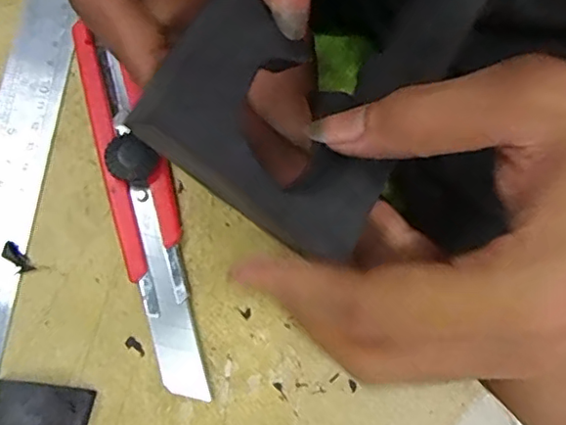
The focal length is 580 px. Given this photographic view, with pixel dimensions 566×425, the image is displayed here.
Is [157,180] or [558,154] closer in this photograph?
[558,154]

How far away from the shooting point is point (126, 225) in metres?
0.256

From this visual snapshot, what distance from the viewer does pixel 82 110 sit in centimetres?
27.6

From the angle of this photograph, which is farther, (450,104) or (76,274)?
(76,274)

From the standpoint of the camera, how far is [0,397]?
0.821ft

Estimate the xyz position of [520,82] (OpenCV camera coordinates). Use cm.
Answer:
(6.5, -3.5, 15.4)

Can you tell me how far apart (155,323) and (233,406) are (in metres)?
0.049

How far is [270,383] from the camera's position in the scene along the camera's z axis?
25.3 centimetres

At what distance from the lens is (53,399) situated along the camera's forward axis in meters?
0.239

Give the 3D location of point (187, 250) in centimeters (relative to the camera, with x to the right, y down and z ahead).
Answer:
(-4.3, 1.7, 26.4)

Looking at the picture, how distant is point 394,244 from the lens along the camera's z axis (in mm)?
219

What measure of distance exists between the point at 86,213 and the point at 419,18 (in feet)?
0.549

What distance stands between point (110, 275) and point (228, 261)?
0.171 ft

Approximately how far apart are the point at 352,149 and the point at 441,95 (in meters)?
0.031

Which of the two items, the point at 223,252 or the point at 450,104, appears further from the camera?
the point at 223,252

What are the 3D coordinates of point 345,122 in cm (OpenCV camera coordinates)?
(2.0, -2.8, 18.0)

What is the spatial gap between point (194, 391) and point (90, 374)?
0.153 ft

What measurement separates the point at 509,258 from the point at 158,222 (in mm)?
159

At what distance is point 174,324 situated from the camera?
252 mm

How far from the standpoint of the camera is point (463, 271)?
0.151 m

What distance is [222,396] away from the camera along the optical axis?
0.253 m
